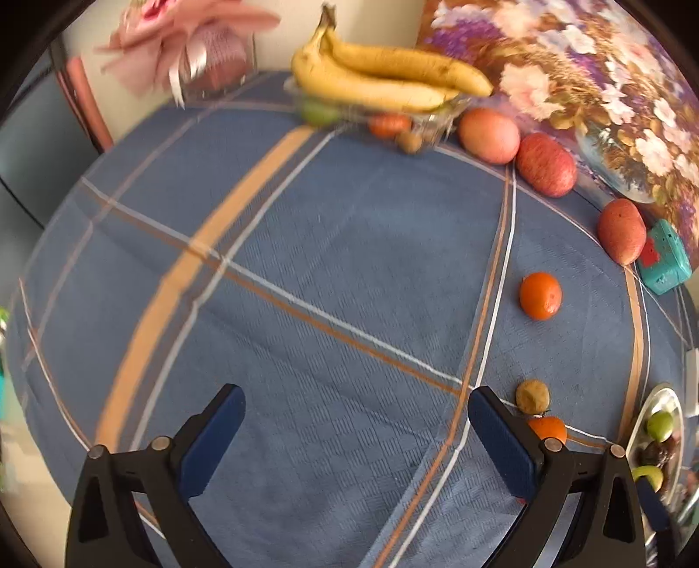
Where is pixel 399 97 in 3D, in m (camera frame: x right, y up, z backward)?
(0.041, 0.189, -0.185)

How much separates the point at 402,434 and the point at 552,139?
326 millimetres

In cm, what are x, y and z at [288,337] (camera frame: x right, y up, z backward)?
(-4.0, -1.9, -16.2)

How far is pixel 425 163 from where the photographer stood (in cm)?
22.5

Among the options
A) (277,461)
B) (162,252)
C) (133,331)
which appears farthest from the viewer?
(162,252)

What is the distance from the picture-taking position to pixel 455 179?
0.219 metres

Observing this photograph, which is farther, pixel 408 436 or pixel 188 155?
pixel 188 155

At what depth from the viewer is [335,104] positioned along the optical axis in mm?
207

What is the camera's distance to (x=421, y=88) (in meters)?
0.185

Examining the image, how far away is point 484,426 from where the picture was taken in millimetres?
87

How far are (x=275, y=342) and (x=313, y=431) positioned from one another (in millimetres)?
59

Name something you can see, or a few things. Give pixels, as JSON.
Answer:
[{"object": "clear bowl", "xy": [437, 118]}]

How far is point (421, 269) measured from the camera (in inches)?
7.19

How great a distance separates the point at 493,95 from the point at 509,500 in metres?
0.400

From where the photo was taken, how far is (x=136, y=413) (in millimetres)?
134

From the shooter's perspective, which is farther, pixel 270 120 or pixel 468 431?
pixel 270 120

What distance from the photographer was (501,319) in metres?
0.172

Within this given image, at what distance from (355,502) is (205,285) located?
174mm
